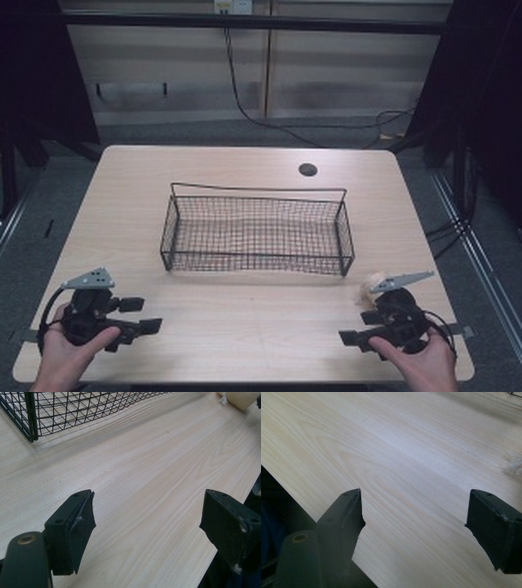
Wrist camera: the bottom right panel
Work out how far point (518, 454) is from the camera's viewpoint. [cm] 13.9 centimeters.
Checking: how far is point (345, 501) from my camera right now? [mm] Somewhere near 88 millimeters.
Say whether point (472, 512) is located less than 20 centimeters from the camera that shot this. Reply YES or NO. YES.
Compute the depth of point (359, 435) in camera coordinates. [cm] That's 19.3 centimeters.
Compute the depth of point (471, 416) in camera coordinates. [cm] Point (471, 416) sits about 15.9 centimeters away.
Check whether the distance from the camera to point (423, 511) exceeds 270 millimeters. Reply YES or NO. NO.
